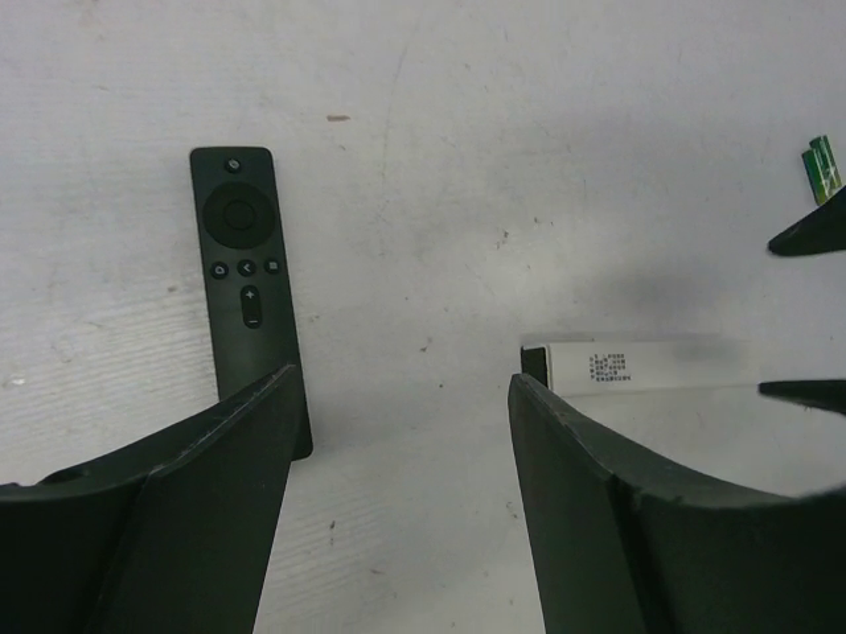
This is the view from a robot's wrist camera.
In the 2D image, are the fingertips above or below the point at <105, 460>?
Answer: above
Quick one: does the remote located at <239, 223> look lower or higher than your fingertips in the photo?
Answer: higher
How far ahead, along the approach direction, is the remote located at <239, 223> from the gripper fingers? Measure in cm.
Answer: approx. 10.5 centimetres
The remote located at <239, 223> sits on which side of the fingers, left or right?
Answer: left
